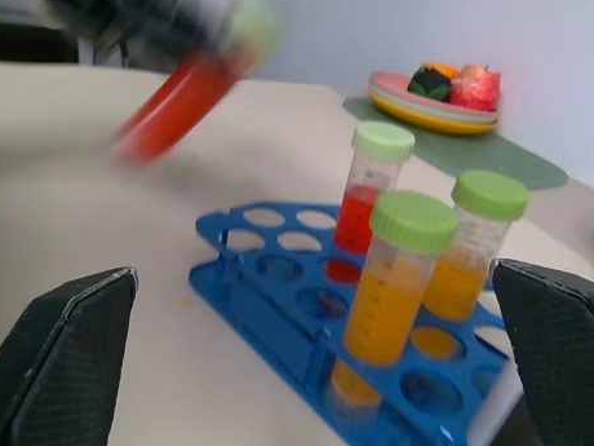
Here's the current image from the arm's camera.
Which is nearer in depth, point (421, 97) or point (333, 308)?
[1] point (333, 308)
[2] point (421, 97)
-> [1] point (333, 308)
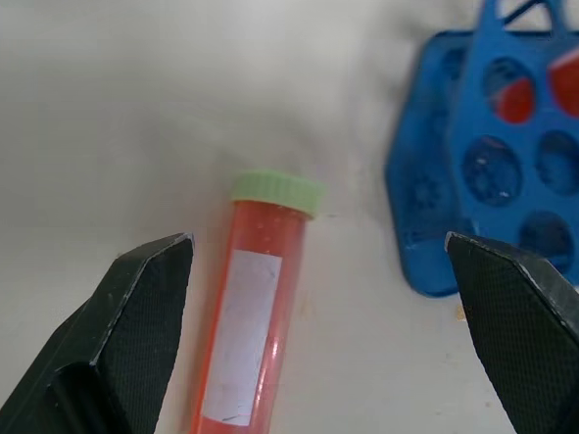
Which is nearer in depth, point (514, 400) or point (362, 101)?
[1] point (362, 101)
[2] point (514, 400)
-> [2] point (514, 400)
